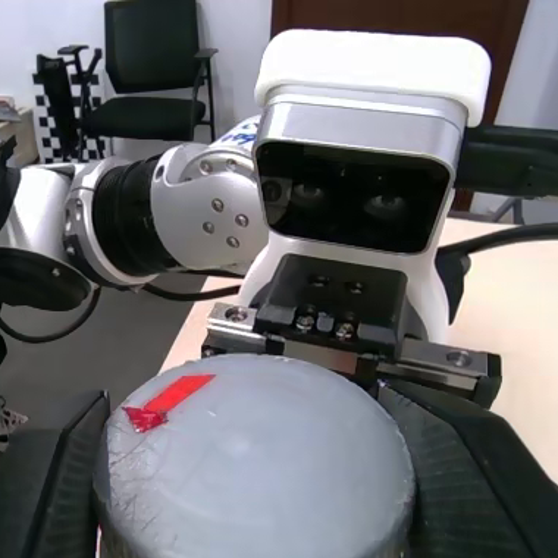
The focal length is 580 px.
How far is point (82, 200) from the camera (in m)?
0.284
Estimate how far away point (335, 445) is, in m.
0.085
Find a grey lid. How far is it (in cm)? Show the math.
Pixel: (257, 510)
Opposite edges: (97, 493), (413, 493)
Span in pixels = 413 - 97 = 316 px
True span ~ 4.4 cm
Depth = focal length * true span / span in pixels = 580 * 4.4 / 316 = 8.1 cm
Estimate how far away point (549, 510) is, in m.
0.062
